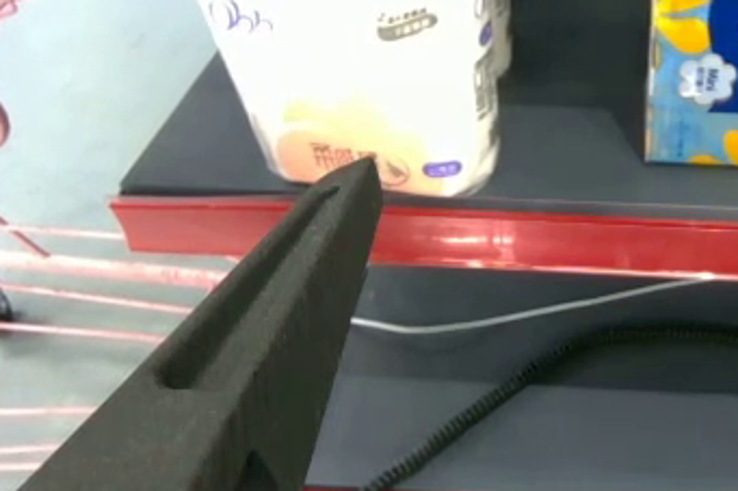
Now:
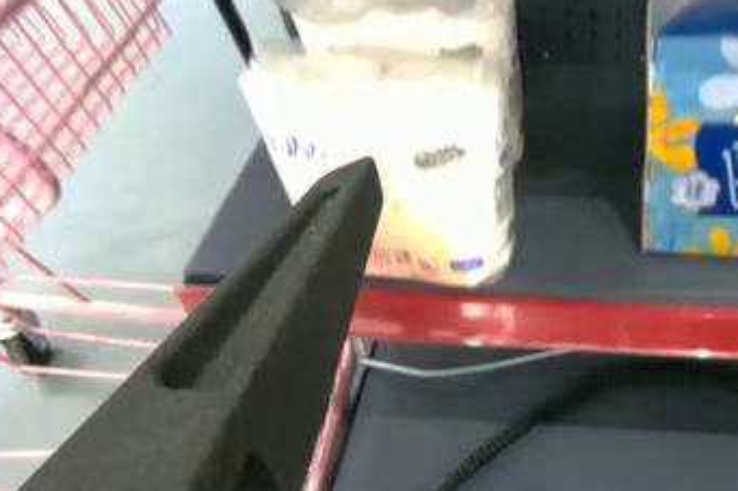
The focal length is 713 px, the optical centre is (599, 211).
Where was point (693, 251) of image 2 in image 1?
[704, 160]
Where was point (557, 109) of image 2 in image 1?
[550, 18]
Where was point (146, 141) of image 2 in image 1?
[120, 98]
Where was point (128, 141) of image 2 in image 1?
[102, 98]
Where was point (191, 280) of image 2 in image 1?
[130, 191]
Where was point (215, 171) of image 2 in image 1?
hidden
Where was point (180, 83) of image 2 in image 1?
[159, 40]
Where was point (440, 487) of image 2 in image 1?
[423, 450]
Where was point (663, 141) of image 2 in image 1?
[671, 13]
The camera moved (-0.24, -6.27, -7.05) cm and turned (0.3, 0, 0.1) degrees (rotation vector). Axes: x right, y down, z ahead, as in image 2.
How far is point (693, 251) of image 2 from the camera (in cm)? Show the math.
Same point in image 1: (704, 160)
Lens distortion: small
Without the rotation = (704, 160) rotated by (-0.3, 0, -0.1) degrees = (704, 164)
Shift in y = 164 − 251 = -87 px
Pixels from centre = 164 − 211 = -47 px
Depth = (focal length × move down − pixels from centre × move ahead) ÷ shift = (713 × (-6.27) − (-47) × (-7.05)) ÷ (-87) = (-4470.51 − 331.35) ÷ (-87) = -4801.86 ÷ (-87) = 55.2 cm
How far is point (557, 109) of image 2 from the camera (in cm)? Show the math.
Same point in image 1: (550, 18)
Lens distortion: small
Without the rotation = (550, 18) rotated by (-0.3, 0, -0.1) degrees = (550, 22)
Shift in y = 22 − 109 = -87 px
Pixels from centre = 22 − 211 = -189 px
Depth = (focal length × move down − pixels from centre × move ahead) ÷ shift = (713 × (-6.27) − (-189) × (-7.05)) ÷ (-87) = (-4470.51 − 1332.45) ÷ (-87) = -5802.96 ÷ (-87) = 66.7 cm
